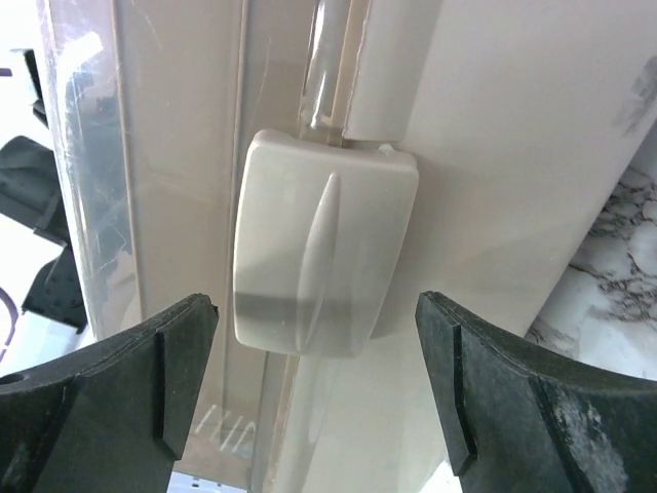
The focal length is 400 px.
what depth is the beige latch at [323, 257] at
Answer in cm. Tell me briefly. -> It's about 13.5 centimeters away.
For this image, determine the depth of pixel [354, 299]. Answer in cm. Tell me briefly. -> About 14.5 centimeters.
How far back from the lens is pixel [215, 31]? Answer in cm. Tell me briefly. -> Maybe 12.5 centimeters.
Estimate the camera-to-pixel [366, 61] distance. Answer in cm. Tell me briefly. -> Looks like 12.0 centimeters.
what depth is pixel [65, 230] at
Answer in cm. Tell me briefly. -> That's 37.3 centimeters.
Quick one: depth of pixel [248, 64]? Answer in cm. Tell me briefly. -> That's 12.9 centimeters.
